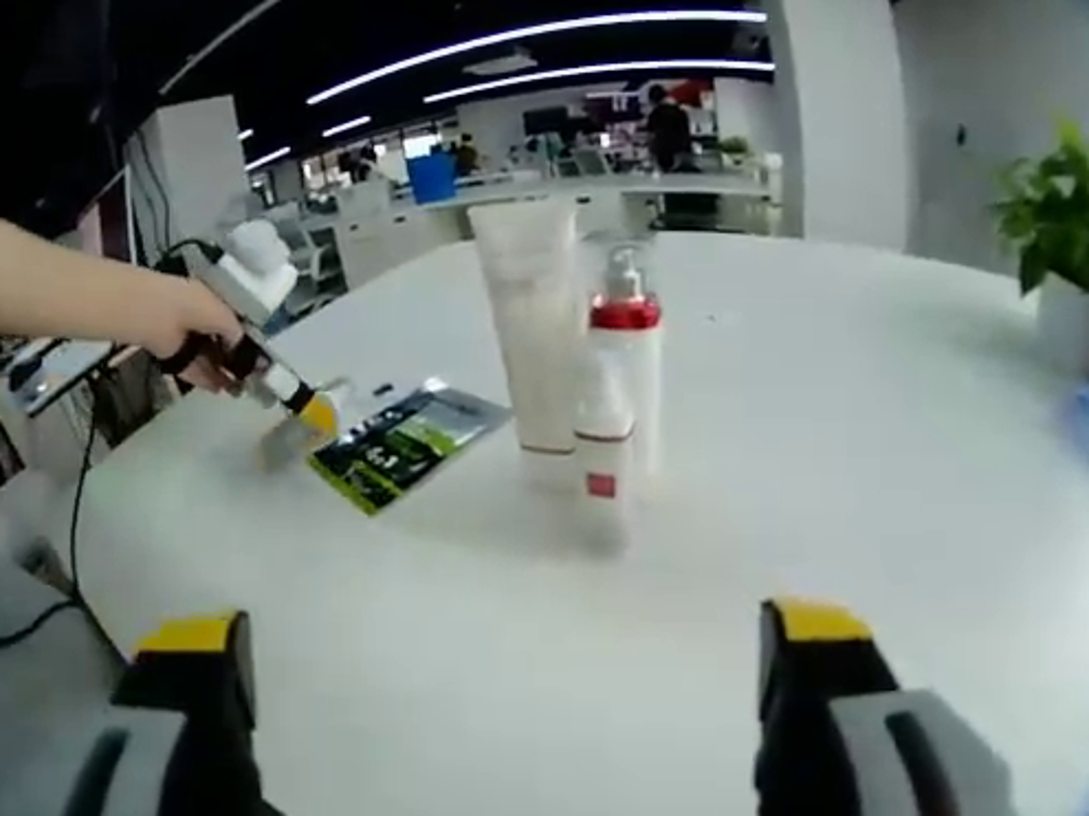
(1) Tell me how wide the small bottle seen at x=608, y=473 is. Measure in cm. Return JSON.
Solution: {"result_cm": 2.8}
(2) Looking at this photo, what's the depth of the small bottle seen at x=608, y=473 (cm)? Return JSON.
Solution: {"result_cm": 22.4}
